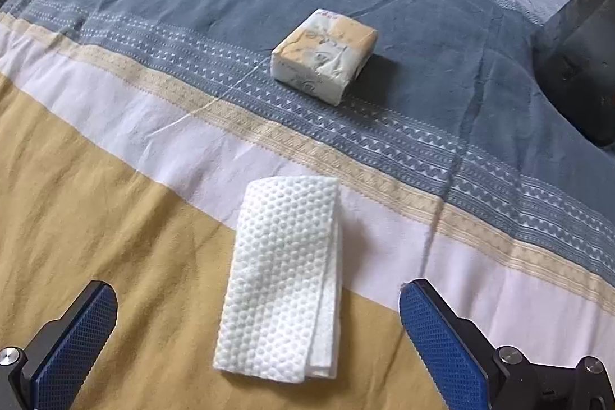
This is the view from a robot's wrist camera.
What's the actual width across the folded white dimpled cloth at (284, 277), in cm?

5.3 cm

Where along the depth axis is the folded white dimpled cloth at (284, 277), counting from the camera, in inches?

6.2 in

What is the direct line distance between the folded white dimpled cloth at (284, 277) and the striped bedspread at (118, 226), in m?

0.099 m

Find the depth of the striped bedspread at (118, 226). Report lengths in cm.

19.2 cm

